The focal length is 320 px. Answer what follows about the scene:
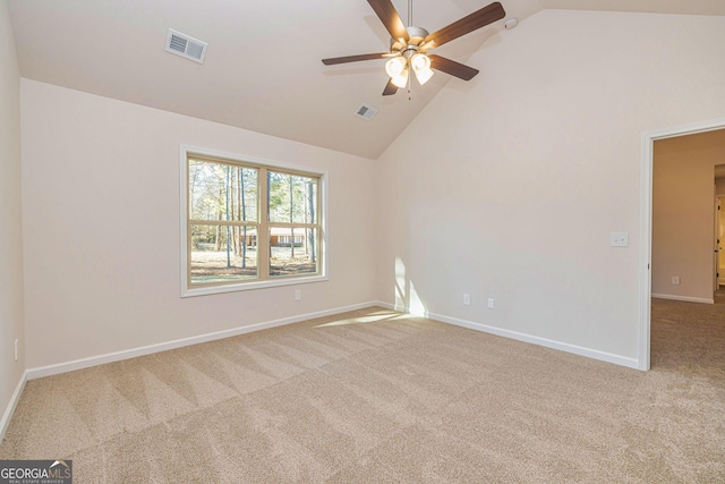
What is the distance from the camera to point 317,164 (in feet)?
15.5

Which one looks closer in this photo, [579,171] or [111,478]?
[111,478]

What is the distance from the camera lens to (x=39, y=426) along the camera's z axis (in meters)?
2.04

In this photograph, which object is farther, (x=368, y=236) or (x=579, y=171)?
(x=368, y=236)

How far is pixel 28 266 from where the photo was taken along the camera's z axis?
2701mm

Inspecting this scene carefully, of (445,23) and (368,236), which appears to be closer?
(445,23)

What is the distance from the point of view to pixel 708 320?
4508 mm

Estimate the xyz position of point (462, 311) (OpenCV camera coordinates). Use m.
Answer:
(1.32, 0.91, 4.29)

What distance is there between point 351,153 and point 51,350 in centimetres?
412

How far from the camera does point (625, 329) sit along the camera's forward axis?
119 inches

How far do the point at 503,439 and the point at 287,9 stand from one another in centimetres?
362

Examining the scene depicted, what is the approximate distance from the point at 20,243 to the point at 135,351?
133 centimetres

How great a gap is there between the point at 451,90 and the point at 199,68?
9.81ft

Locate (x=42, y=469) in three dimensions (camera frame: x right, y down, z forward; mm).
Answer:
(-1657, 1179, 1681)

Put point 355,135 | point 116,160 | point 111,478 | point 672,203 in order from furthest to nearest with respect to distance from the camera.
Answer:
point 672,203, point 355,135, point 116,160, point 111,478

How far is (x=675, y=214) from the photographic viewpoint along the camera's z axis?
6074 mm

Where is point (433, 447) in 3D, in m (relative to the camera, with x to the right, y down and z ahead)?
(0.41, 1.18, 1.87)

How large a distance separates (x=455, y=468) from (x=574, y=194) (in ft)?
9.42

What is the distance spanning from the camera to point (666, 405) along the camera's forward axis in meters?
2.30

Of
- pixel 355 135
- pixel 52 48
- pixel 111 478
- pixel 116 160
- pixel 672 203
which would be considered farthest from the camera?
pixel 672 203

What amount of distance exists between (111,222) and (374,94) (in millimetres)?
3212

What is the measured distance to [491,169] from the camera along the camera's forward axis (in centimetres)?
397

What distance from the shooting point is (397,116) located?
4609 mm
